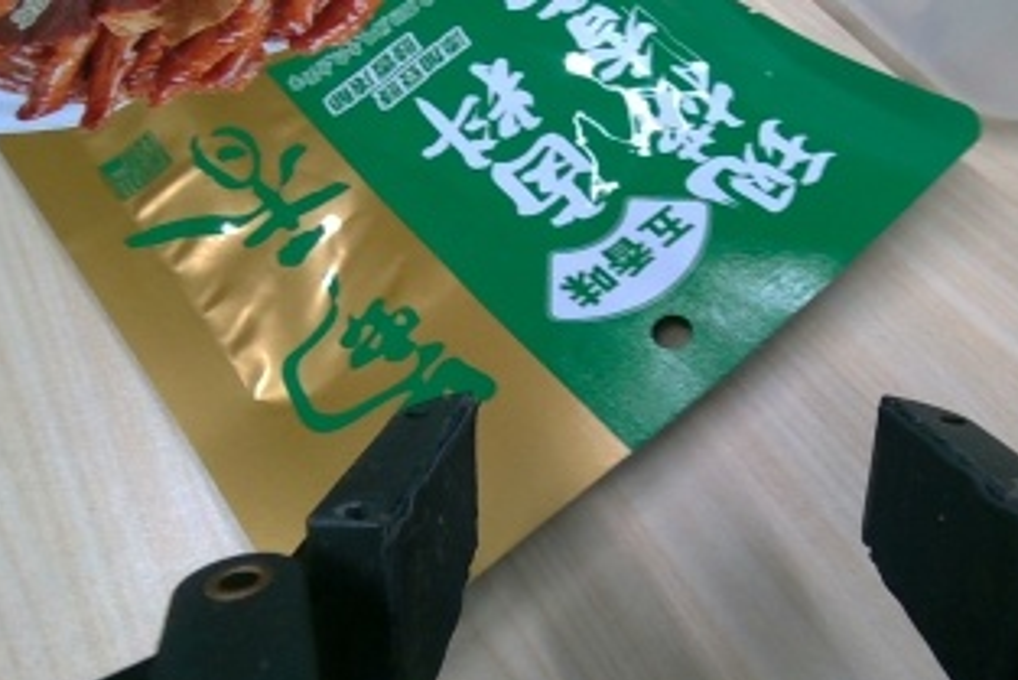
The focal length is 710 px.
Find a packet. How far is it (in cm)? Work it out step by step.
Location: (515, 203)
Edge pixels: (131, 345), (925, 186)
Span in pixels = sqrt((925 - 131)^2 + (345 - 186)^2) = 810 px
Physical span ≈ 16.8 cm
Distance from the camera = focal length * physical span / span in pixels = 710 * 16.8 / 810 = 14.7 cm
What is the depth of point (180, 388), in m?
0.14
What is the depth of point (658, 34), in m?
0.16
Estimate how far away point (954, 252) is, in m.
0.15
